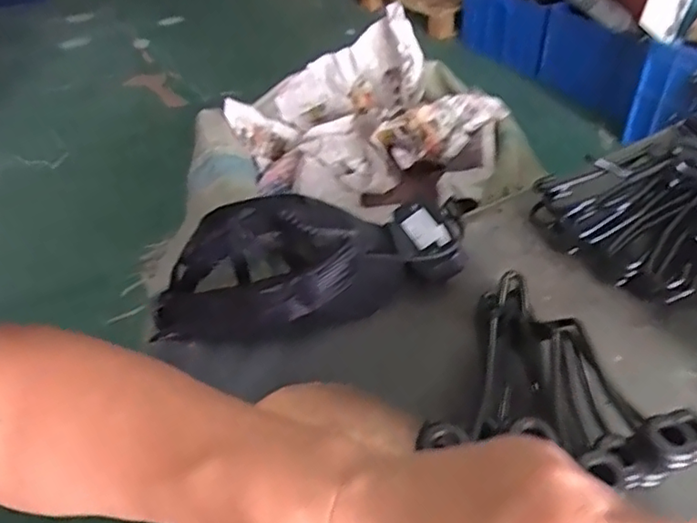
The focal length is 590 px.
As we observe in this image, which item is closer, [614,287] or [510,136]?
[614,287]

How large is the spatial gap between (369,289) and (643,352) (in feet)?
0.80

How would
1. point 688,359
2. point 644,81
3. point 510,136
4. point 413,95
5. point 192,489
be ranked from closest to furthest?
point 192,489
point 688,359
point 510,136
point 413,95
point 644,81

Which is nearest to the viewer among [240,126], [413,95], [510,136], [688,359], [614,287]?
[688,359]

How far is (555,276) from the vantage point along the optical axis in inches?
22.89

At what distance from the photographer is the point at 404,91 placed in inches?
43.68

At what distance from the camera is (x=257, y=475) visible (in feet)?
0.69

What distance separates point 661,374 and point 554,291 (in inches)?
4.64

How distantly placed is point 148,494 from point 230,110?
82.0cm

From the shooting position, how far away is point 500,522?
17.2cm

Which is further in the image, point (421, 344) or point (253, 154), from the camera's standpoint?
point (253, 154)

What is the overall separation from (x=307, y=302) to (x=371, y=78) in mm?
764

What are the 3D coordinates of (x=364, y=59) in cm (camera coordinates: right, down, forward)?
(3.1, -38.7, 113.4)

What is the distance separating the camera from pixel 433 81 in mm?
1081

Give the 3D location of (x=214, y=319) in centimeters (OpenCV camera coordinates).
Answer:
(-11.8, 5.1, 52.0)

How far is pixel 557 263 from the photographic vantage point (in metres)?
0.59

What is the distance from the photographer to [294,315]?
519mm

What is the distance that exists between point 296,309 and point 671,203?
14.87 inches

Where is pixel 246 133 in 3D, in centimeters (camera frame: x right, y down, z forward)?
(-16.9, -21.2, 98.1)

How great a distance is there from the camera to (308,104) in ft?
3.84

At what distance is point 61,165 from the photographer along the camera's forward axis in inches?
86.88

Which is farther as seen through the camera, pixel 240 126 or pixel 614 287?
pixel 240 126

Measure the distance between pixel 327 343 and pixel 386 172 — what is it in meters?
0.49
